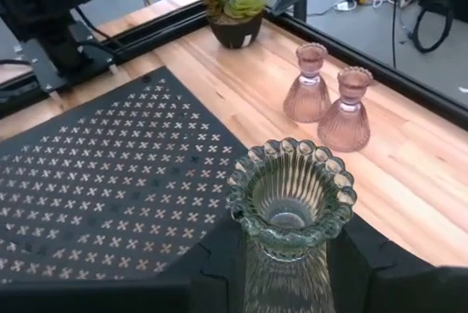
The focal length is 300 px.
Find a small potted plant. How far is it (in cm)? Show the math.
Pixel: (234, 15)
Edge pixels: (210, 24), (260, 24)
Size in pixels = 260 - 210 = 50 px
Actual size ≈ 8.9 cm
Depth = focal length · actual size / size in pixels = 300 · 8.9 / 50 = 53.4 cm
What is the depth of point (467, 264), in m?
0.290
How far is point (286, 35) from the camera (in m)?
0.566
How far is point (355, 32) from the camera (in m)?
2.112
